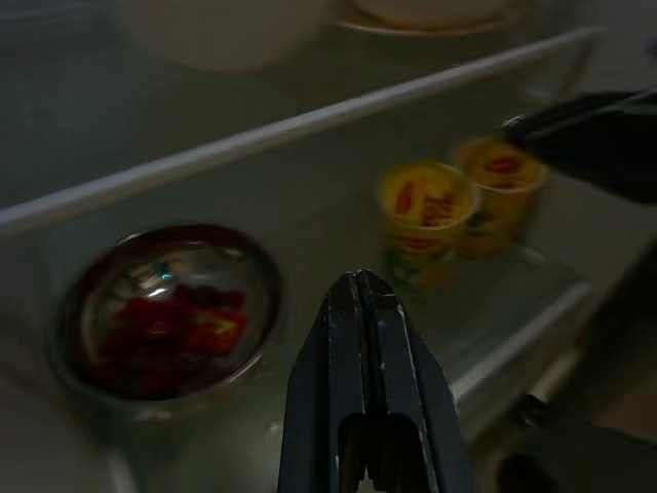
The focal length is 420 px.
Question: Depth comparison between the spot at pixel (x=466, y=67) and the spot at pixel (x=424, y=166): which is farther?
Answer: spot at pixel (x=424, y=166)

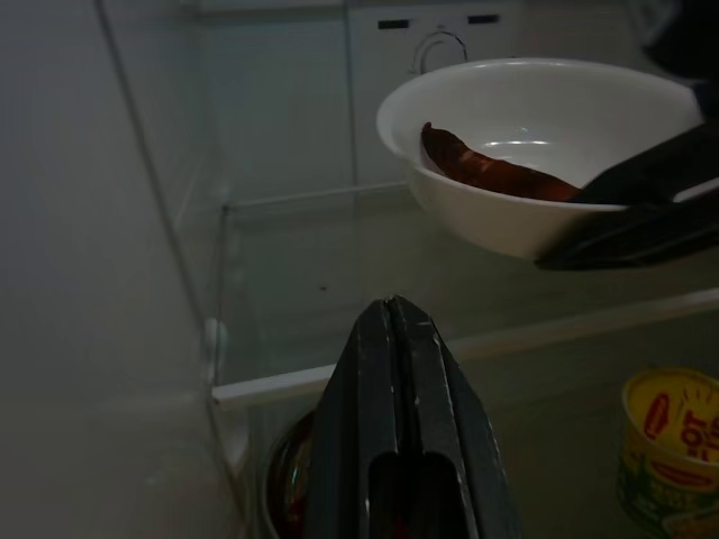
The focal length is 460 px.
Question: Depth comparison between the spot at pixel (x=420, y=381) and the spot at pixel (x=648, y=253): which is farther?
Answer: spot at pixel (x=648, y=253)

